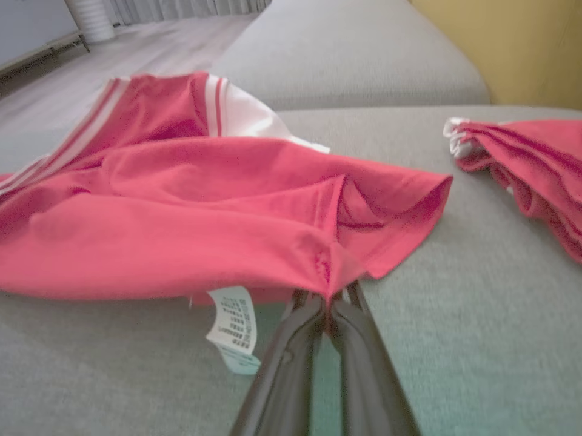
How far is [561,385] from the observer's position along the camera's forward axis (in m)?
0.12

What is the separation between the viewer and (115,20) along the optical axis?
3.54 meters

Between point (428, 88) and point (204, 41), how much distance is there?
2455 mm

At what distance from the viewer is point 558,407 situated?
0.361ft

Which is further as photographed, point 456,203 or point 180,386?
point 456,203

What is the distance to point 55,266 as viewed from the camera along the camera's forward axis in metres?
0.17

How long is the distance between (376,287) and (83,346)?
16.3cm

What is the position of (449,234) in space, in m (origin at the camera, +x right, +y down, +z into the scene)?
(0.104, 0.010, 0.185)

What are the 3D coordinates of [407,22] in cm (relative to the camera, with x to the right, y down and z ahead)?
(28.3, -47.6, 72.4)

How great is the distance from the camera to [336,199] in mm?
186

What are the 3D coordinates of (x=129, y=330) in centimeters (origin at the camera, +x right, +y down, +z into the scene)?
(-8.8, 6.2, 16.8)

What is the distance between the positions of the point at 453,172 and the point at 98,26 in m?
3.61

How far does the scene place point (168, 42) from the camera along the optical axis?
8.612 ft

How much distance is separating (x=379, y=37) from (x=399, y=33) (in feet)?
0.20

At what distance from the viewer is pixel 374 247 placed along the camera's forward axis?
18.2cm

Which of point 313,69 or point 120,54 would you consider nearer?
point 313,69

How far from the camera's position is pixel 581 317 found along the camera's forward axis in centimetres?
13.5

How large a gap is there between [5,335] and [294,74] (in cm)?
51.2

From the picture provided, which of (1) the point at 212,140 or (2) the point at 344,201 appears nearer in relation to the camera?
(2) the point at 344,201

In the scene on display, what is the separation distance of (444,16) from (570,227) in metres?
0.91

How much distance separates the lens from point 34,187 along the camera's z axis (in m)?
0.21

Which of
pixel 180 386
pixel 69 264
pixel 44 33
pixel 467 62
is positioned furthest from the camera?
pixel 44 33

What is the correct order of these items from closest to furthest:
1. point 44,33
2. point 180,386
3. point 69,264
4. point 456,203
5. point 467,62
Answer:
point 180,386 → point 69,264 → point 456,203 → point 467,62 → point 44,33
